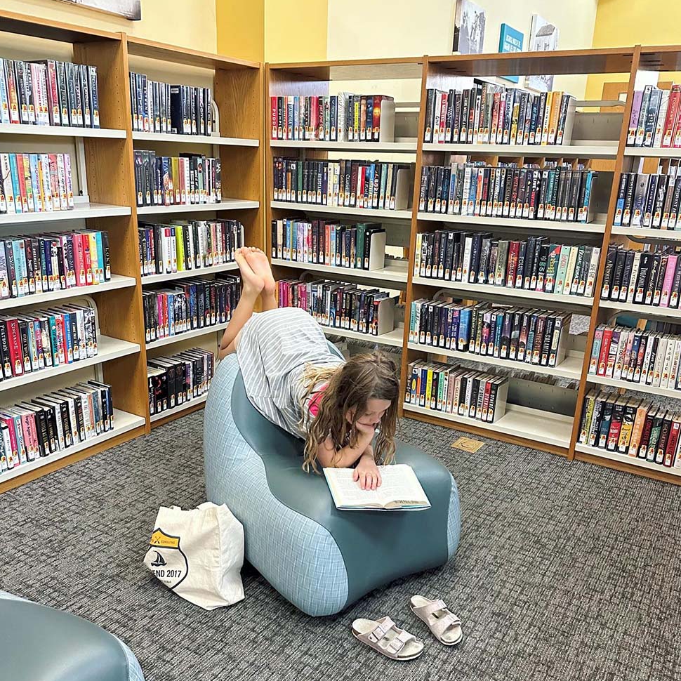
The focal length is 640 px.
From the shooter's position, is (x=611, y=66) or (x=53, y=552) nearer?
(x=53, y=552)

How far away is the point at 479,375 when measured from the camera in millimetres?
3492

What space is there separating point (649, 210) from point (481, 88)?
99 cm

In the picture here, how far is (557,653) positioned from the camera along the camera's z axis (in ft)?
6.43

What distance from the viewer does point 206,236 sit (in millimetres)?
3554

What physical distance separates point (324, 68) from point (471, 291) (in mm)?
1520

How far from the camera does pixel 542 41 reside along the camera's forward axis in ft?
23.6

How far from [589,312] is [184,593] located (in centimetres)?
243

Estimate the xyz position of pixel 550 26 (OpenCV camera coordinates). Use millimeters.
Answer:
(2410, -3601, 7308)

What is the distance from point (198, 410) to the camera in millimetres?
3713

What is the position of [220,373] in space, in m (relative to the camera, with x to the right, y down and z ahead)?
(-0.46, 0.13, 2.45)

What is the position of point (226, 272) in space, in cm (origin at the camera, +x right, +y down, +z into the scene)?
(-72, -43, 399)

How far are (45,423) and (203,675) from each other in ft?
5.00

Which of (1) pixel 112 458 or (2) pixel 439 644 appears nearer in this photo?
(2) pixel 439 644

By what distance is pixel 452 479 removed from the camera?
7.42 ft

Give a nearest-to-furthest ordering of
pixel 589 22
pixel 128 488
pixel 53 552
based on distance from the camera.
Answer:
1. pixel 53 552
2. pixel 128 488
3. pixel 589 22

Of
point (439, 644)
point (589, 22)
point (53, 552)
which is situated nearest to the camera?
point (439, 644)

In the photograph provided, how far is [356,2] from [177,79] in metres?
1.59

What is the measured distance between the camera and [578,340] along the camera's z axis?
343 cm

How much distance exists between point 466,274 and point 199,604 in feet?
6.83

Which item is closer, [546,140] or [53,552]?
[53,552]

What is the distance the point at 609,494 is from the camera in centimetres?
293

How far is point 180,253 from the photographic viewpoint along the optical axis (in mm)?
3408
